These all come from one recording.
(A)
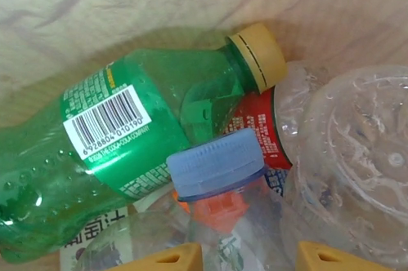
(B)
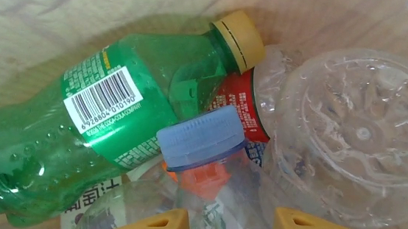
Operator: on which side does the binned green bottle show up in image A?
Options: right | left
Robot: left
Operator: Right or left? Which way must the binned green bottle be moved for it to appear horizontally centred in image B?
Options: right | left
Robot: right
